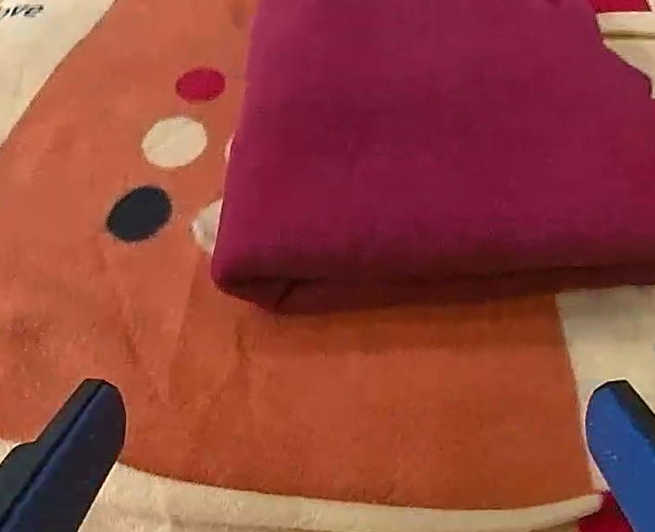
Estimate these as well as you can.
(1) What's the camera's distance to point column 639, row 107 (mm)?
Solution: 195 mm
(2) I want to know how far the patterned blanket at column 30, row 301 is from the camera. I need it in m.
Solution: 0.183 m
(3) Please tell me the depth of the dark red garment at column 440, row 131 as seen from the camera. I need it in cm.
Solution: 19.5 cm
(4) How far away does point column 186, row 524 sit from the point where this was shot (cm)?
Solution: 14.1 cm
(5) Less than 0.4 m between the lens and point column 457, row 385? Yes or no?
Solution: yes
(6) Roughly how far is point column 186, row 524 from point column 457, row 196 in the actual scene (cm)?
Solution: 13.6 cm
